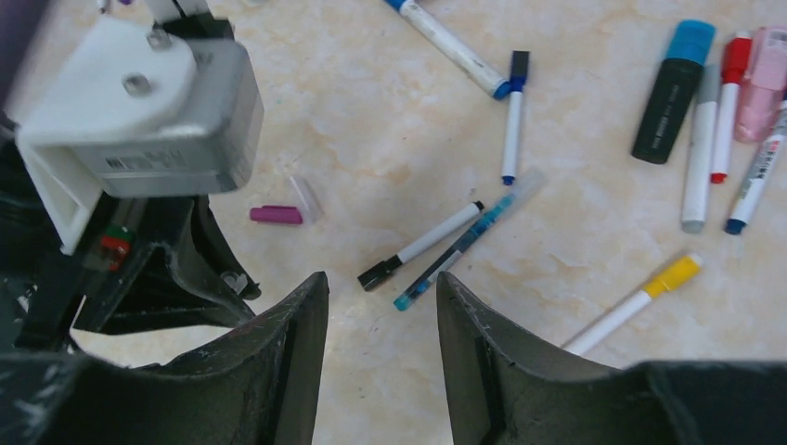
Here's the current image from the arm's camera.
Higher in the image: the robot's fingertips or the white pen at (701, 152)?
The white pen at (701, 152)
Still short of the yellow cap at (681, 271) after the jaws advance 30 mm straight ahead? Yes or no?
Yes
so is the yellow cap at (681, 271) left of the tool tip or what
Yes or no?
No
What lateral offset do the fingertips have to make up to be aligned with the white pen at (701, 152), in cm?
Right 21.4 cm
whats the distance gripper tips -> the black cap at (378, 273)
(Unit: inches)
5.4 in
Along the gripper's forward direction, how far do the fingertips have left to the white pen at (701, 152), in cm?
13.2 cm
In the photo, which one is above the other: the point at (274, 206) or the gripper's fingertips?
The point at (274, 206)
